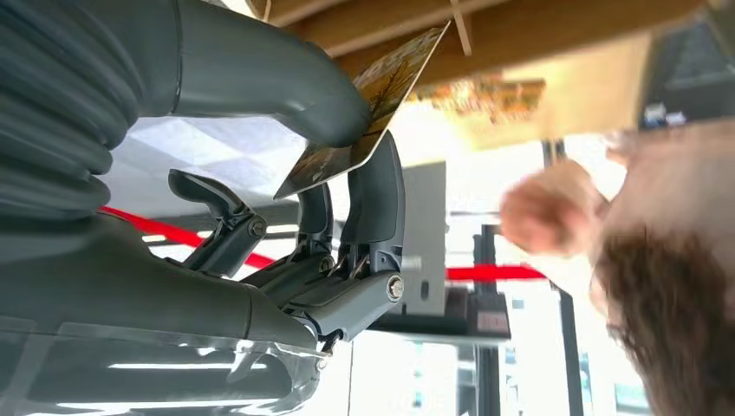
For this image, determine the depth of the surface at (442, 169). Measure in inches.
43.3 inches
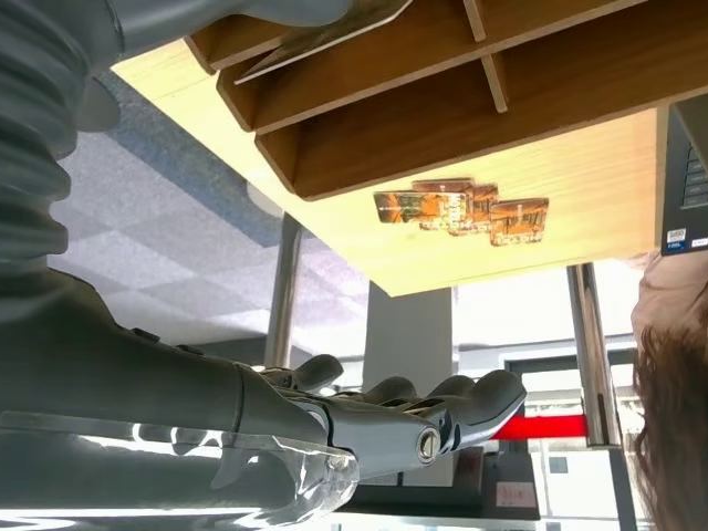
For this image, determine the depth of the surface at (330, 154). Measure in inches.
8.5 inches
